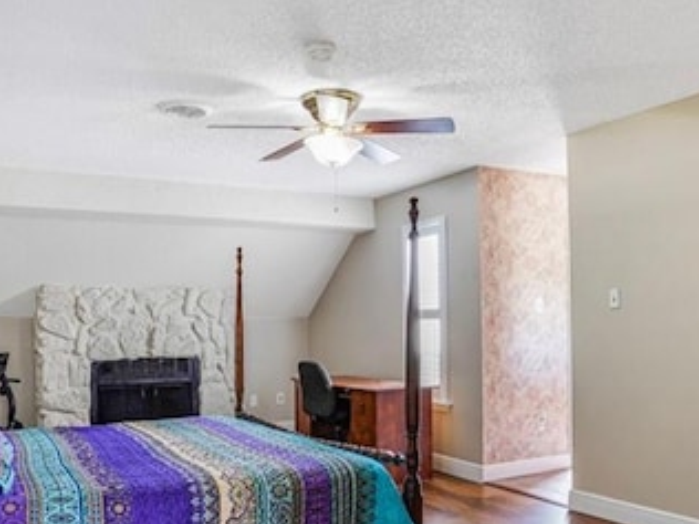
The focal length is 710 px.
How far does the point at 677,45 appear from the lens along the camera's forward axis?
3051mm

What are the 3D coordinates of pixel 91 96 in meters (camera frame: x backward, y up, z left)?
(-3.56, 0.80, 1.26)

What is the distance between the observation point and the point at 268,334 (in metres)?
7.20

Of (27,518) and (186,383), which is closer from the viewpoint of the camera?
(27,518)

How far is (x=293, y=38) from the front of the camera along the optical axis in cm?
289

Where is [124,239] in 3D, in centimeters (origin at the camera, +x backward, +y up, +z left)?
(-584, 17, 184)

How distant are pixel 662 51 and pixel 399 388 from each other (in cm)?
296

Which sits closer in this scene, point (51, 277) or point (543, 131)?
point (543, 131)

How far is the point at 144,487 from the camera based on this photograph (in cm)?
230

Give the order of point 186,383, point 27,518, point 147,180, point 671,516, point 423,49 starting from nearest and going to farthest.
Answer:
point 27,518, point 423,49, point 671,516, point 147,180, point 186,383

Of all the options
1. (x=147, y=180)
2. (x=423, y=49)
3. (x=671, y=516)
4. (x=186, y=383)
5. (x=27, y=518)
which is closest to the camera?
(x=27, y=518)

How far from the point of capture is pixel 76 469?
255 centimetres

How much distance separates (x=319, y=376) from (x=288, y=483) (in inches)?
102

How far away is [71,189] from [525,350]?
11.6 ft

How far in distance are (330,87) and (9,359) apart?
425 cm

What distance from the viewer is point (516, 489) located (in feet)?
15.8

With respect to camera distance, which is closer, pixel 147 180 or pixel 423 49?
pixel 423 49

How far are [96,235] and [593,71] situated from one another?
3991mm

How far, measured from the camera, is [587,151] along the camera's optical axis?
4375 mm

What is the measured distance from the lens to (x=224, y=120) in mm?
3947

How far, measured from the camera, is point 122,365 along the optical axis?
624 centimetres

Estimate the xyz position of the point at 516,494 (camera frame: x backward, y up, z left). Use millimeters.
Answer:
(-4697, -1580, -1131)

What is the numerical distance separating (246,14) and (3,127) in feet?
6.88
